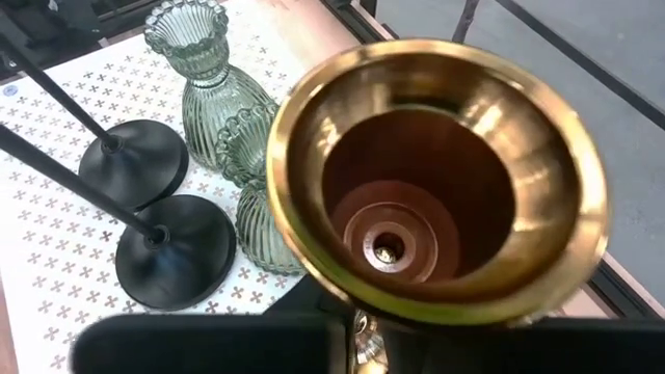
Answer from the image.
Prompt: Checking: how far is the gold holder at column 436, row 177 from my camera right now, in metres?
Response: 0.092 metres

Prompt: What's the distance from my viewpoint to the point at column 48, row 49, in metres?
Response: 0.452 metres

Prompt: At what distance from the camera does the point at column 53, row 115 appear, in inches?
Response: 9.5 inches

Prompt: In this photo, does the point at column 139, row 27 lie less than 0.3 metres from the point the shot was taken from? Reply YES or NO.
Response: NO

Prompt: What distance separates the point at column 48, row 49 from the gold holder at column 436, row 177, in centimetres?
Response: 57.9 centimetres

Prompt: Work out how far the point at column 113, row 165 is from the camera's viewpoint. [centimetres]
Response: 20.0 centimetres

